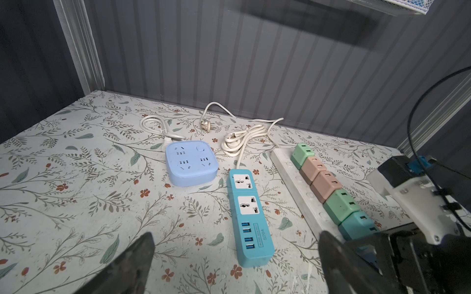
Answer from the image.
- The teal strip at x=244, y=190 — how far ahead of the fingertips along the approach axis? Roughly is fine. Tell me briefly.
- 7 in forward.
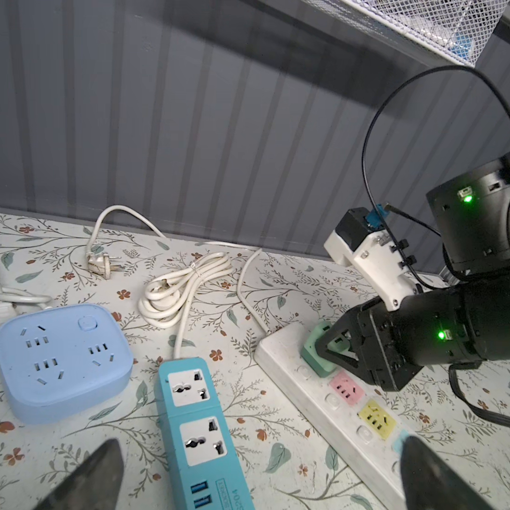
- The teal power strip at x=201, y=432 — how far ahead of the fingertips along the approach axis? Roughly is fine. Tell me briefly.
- 5 in forward.
